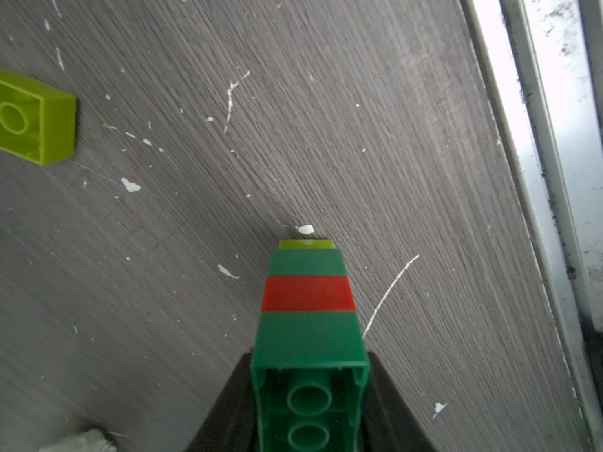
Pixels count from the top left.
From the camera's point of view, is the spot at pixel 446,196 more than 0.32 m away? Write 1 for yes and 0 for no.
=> 0
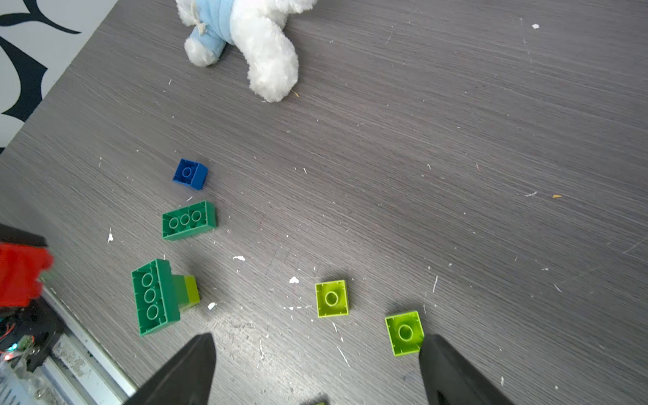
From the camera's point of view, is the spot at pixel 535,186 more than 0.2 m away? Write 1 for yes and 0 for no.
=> 1
